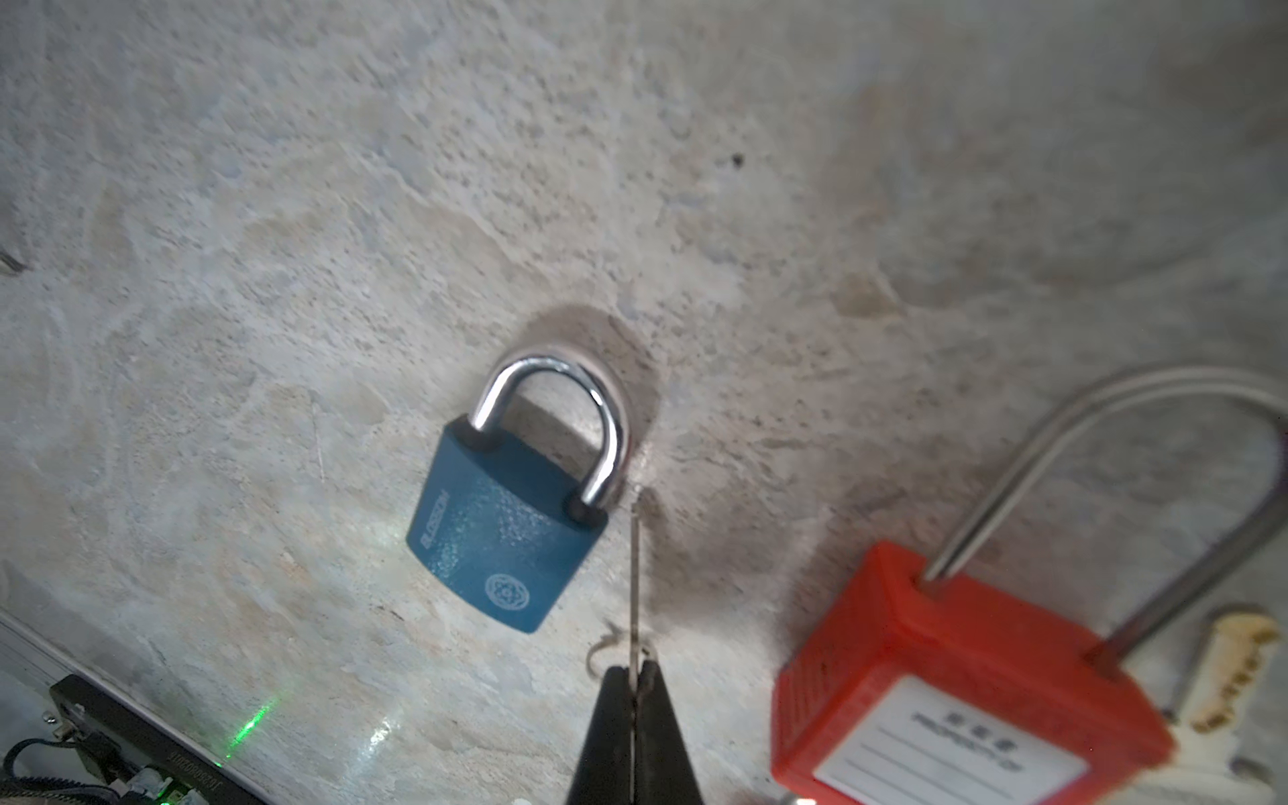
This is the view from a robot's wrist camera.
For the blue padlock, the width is 0.036 metres.
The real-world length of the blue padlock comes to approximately 0.059 metres.
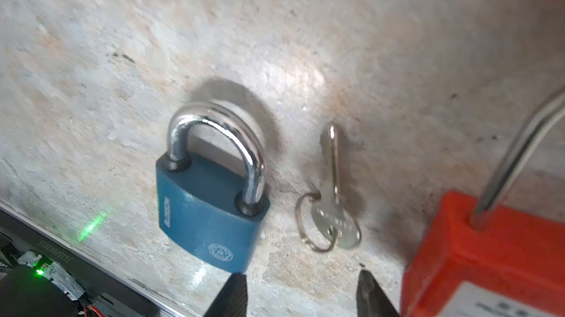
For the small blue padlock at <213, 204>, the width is 0.043 metres.
